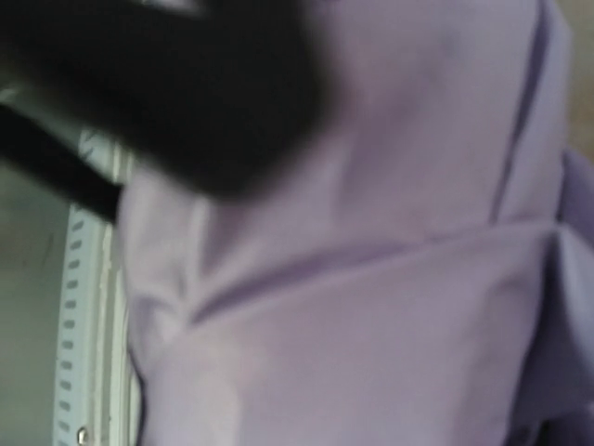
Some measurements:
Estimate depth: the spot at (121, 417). It's about 17.9 centimetres away.
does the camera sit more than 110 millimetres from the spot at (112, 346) Yes.
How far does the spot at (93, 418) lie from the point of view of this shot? The camera is 19.6 centimetres from the spot at (93, 418).
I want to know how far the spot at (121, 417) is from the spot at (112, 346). I'd say 3.0 centimetres.
